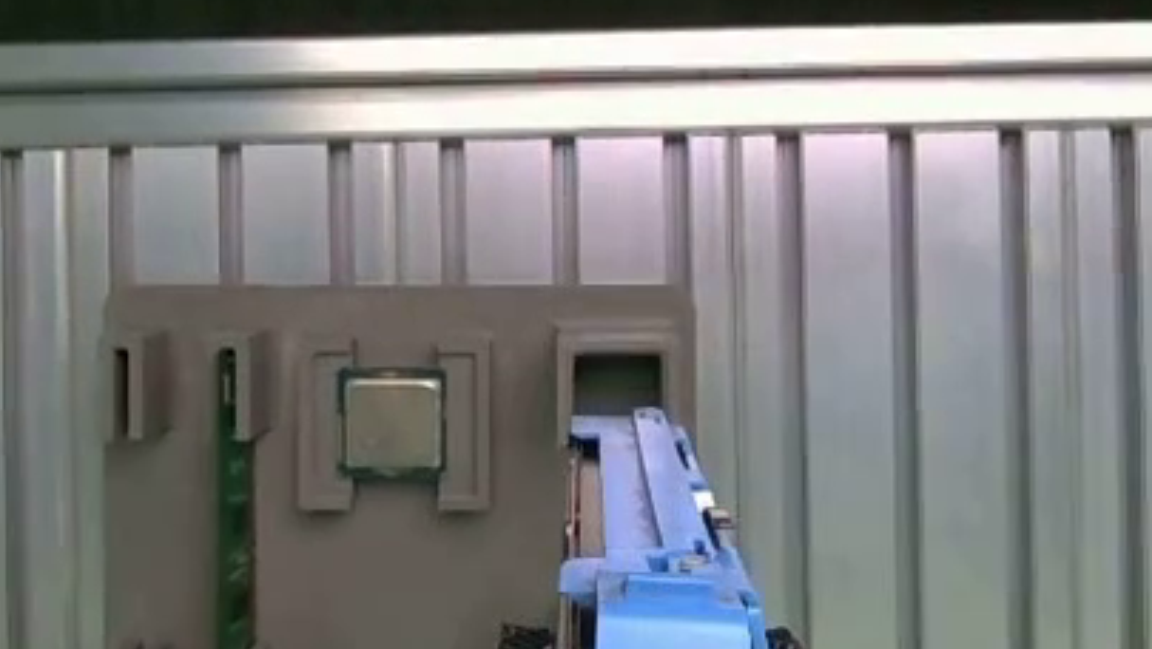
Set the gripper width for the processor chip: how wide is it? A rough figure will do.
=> 36 millimetres
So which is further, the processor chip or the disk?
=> the processor chip
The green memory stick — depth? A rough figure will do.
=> 377 millimetres
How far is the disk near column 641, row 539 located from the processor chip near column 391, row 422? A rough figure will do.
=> 216 millimetres
